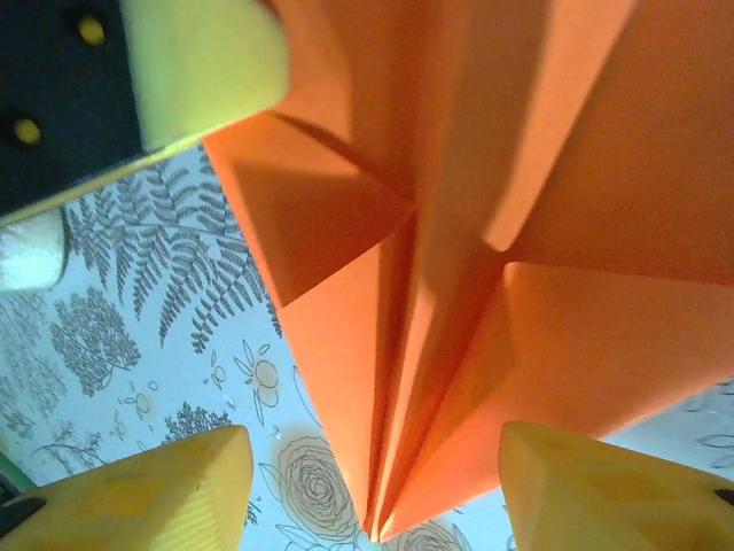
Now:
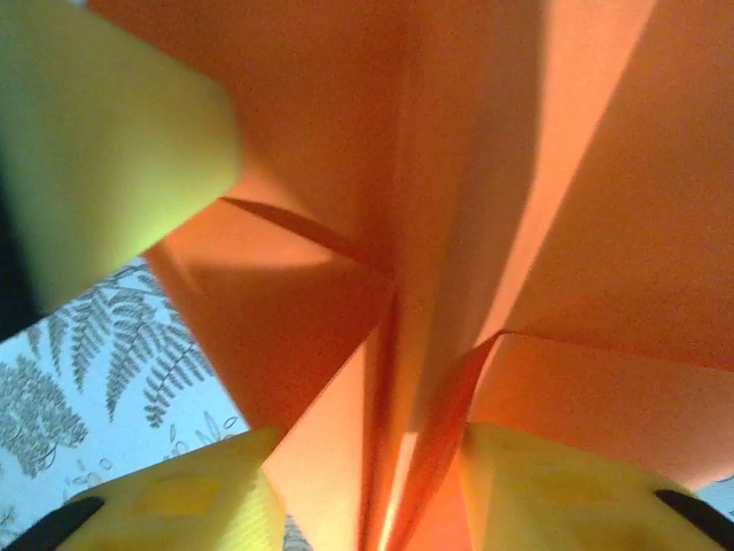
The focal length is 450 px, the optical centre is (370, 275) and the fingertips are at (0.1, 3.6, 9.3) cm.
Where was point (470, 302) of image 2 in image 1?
[475, 226]
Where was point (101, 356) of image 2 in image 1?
[158, 287]
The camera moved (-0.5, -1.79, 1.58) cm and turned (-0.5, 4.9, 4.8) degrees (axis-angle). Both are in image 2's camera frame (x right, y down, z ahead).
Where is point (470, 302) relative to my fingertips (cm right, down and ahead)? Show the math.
Match in image 1: (475, 226)
Lens distortion: small
With the camera's turn undone = (475, 226) rotated by (0.5, -4.9, -4.8) degrees = (431, 216)
Parallax in y = 216 - 302 = -86 px
Pixels from centre = 216 - 275 = -59 px
Depth = (focal length · move down - pixels from centre · move ahead) / parallax = (450 · (-1.79) - (-59) · 1.58) / (-86) = (-805.5 - (-93.22)) / (-86) = -712.28 / (-86) = 8.3 cm
Right of the camera = (x - centre x) · depth / focal length = (470 - 370) · 8.3 / 450 = 1.8 cm
Down from the camera = (y - centre y) · depth / focal length = (302 - 275) · 8.3 / 450 = 0.5 cm
Offset = (right, down, depth) - fingertips = (1.8, 0.5, 8.3) - (0.1, 3.6, 9.3) = (1.7, -3.1, -1.0) cm
Would closing now pinch that exact spot? no
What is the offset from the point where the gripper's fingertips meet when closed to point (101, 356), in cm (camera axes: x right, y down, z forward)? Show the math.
Match in image 1: (158, 287)
Lens distortion: small
With the camera's turn undone = (158, 287) rotated by (0.5, -4.9, -4.8) degrees = (111, 304)
Parallax in y = 304 - 356 = -52 px
Pixels from centre = 304 - 275 = 29 px
Depth = (focal length · move down - pixels from centre · move ahead) / parallax = (450 · (-1.79) - 29 · 1.58) / (-52) = (-805.5 - 45.82) / (-52) = -851.32 / (-52) = 16.4 cm
Right of the camera = (x - centre x) · depth / focal length = (101 - 370) · 16.4 / 450 = -9.8 cm
Down from the camera = (y - centre y) · depth / focal length = (356 - 275) · 16.4 / 450 = 3.0 cm
Offset = (right, down, depth) - fingertips = (-9.8, 3.0, 16.4) - (0.1, 3.6, 9.3) = (-9.9, -0.6, 7.1) cm
Would closing now pinch that exact spot? no
